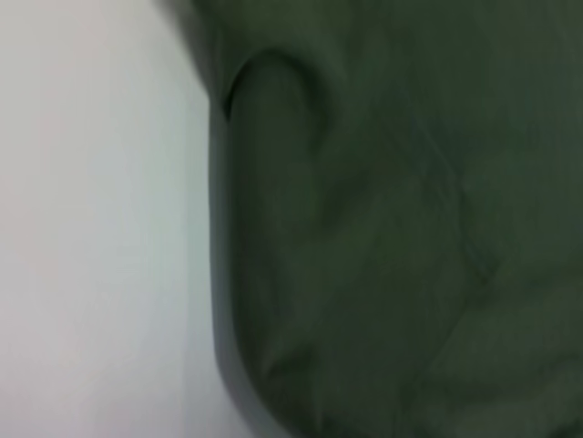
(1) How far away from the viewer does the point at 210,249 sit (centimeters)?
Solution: Approximately 18.2 cm.
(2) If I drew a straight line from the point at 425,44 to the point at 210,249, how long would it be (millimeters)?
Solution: Approximately 160 mm.
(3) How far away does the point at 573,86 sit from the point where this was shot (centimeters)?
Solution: Approximately 38.3 cm.
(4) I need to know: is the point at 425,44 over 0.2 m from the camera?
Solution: Yes.
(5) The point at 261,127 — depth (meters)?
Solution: Approximately 0.183 m.
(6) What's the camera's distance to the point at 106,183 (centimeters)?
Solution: Approximately 16.1 cm.
